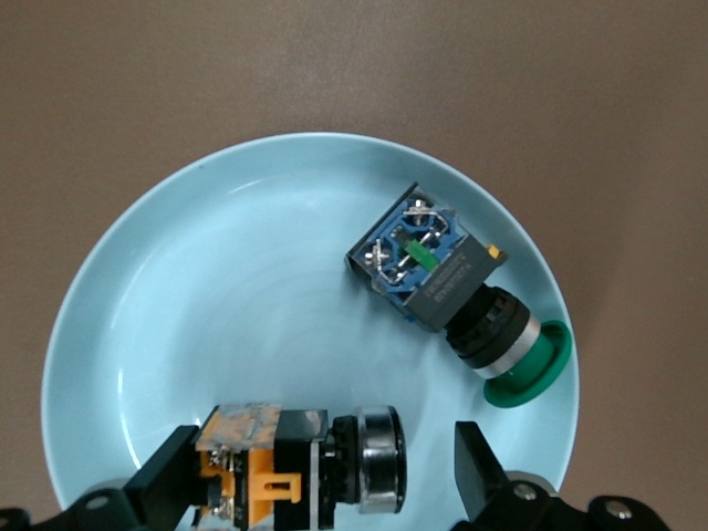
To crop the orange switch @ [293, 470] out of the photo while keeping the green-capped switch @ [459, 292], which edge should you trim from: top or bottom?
bottom
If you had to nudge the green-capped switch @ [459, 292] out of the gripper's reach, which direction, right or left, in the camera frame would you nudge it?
right
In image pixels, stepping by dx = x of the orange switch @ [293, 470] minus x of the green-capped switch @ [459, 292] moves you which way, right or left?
left
